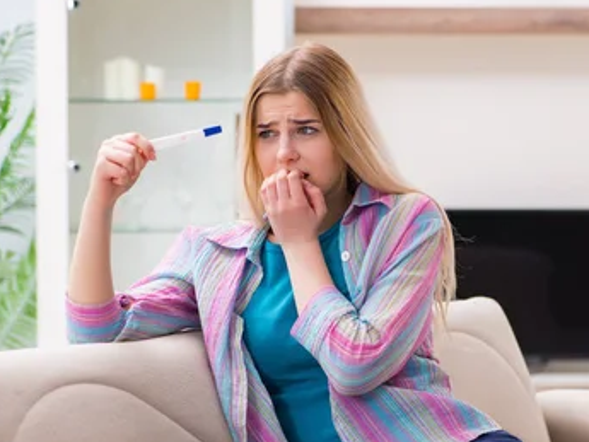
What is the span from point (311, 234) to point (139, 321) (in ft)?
0.90

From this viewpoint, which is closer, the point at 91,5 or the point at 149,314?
the point at 149,314

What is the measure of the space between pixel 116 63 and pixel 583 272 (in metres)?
1.68

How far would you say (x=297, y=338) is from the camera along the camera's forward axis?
2.04m

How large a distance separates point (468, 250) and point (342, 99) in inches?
116

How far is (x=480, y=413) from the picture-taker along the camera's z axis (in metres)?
2.13

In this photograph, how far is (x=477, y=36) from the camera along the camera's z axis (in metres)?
5.24

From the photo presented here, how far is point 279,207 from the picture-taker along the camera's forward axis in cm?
211

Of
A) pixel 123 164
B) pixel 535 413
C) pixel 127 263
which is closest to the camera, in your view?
pixel 123 164

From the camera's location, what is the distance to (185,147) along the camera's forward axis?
497 centimetres

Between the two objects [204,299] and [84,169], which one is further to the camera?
[84,169]

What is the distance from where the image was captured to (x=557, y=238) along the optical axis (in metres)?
5.13

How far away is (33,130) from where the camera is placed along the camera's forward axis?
5.38 metres

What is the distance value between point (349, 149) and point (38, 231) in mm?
2856

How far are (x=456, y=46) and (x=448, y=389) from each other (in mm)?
3224

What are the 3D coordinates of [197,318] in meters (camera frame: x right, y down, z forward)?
(-0.14, 0.14, 2.24)

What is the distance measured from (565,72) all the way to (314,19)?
34.8 inches

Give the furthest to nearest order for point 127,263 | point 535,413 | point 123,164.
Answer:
point 127,263 → point 535,413 → point 123,164

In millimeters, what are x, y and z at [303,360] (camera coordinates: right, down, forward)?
(12, 190, 2098)

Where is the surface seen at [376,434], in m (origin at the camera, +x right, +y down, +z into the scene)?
(0.11, 0.28, 2.03)

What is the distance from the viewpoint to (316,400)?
82.1 inches

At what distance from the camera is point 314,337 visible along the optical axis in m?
2.00

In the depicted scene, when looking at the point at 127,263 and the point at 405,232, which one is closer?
the point at 405,232
